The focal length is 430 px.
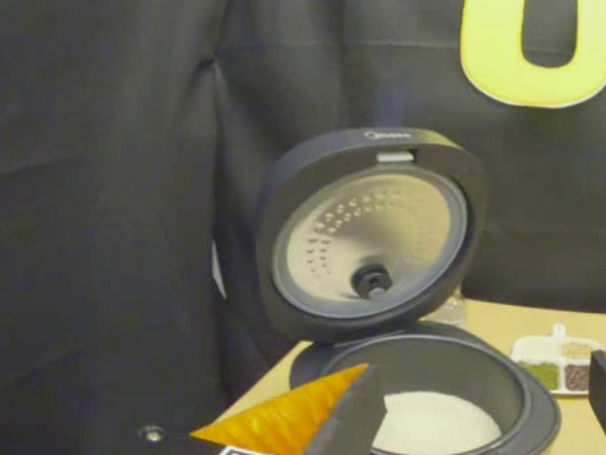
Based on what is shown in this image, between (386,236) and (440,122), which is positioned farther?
(440,122)

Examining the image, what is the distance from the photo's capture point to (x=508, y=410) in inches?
15.23

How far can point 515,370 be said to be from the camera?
390 mm

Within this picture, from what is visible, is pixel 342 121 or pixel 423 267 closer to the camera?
pixel 423 267

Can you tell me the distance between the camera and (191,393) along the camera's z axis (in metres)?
1.011

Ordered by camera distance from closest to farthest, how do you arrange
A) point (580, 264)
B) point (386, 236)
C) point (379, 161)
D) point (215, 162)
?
point (379, 161) < point (386, 236) < point (580, 264) < point (215, 162)

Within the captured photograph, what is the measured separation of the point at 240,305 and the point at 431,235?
0.788m

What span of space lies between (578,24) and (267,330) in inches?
44.13

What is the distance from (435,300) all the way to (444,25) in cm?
62.0

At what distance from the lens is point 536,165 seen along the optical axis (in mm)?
717

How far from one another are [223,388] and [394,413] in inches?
29.57

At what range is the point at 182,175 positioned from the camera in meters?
0.952

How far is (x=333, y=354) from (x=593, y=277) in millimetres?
615

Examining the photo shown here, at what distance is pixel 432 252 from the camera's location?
46.7 cm

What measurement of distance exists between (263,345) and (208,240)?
36.3 centimetres

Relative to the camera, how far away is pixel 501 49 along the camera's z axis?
27.15 inches

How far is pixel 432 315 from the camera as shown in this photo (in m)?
0.580

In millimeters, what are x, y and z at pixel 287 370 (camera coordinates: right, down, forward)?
(-46, 268, 686)

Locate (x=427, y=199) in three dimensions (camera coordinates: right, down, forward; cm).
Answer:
(12.8, -3.2, 42.1)

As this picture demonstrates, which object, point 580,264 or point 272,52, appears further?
point 272,52

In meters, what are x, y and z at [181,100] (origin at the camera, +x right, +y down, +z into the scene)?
(-0.298, -0.301, 0.909)

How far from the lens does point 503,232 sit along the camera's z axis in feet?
2.566

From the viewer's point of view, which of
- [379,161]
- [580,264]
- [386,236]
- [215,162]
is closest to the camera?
[379,161]
